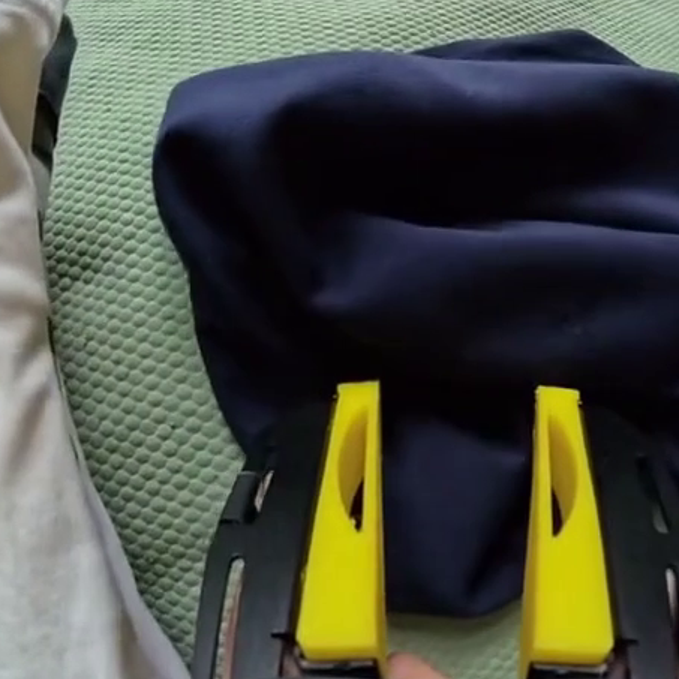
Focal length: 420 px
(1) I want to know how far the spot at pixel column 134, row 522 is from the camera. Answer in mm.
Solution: About 158 mm from the camera.
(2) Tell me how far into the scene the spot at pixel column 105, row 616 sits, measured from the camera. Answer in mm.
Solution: 84 mm or so.
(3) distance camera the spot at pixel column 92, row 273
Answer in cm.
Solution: 18 cm.
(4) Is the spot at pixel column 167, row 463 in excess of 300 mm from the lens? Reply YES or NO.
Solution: NO
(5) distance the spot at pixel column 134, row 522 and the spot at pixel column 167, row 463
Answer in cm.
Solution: Roughly 3 cm.
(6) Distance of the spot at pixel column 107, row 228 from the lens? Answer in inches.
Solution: It's roughly 7 in from the lens.
